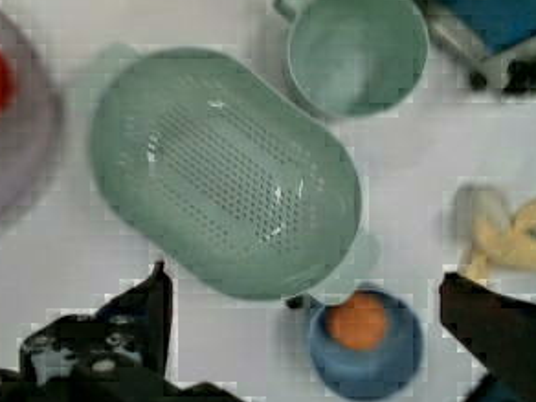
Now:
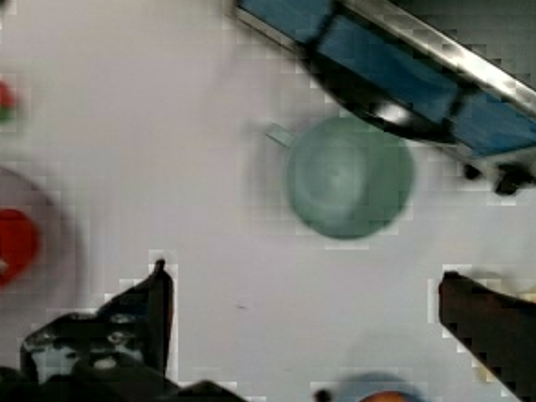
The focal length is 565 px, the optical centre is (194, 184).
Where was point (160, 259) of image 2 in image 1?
hidden
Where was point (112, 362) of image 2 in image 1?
on the gripper
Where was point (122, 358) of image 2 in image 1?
on the gripper
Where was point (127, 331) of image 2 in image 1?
on the gripper
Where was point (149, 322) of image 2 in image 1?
on the gripper
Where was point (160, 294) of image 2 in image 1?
on the gripper
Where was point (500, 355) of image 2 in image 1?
on the gripper
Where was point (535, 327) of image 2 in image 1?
on the gripper
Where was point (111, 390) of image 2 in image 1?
on the gripper
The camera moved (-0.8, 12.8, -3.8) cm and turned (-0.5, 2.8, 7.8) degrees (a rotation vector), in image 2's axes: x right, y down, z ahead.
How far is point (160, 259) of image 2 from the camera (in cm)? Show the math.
Match in image 1: hidden, so can't triangulate
Depth ≈ 59.4 cm
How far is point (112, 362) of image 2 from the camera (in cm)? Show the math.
Match in image 1: it moves with the camera, so can't triangulate
Depth ≈ 10.1 cm
